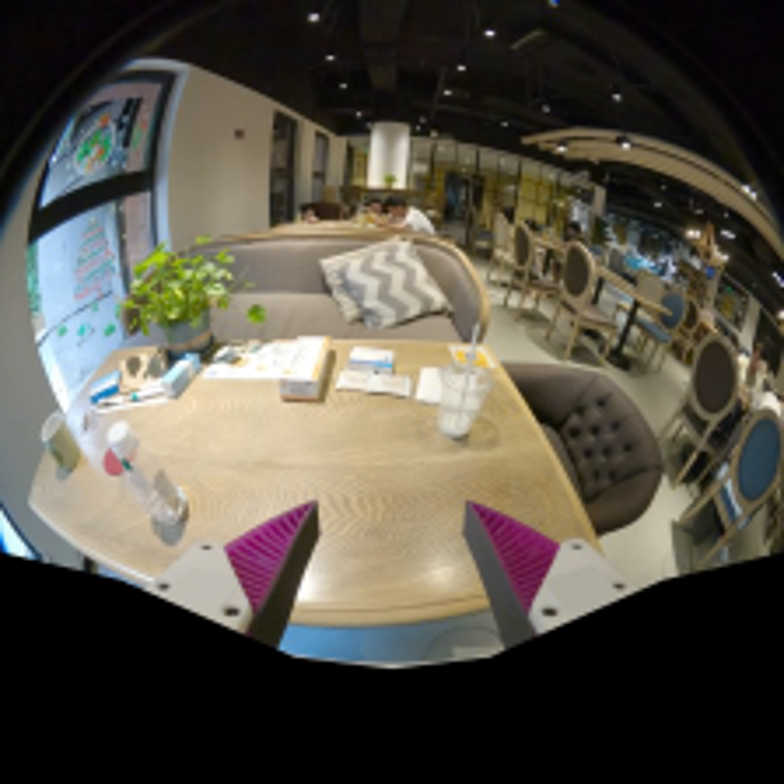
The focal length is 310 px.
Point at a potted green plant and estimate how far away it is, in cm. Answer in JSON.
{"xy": [176, 288], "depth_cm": 49.8}
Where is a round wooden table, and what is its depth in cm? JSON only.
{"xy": [334, 474], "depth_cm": 43.5}
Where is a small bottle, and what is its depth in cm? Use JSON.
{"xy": [166, 509], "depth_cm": 30.1}
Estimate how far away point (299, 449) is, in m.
0.47
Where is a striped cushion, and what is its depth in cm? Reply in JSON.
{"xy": [393, 281], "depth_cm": 129.8}
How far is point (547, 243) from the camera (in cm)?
301.3
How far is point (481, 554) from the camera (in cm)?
11.6
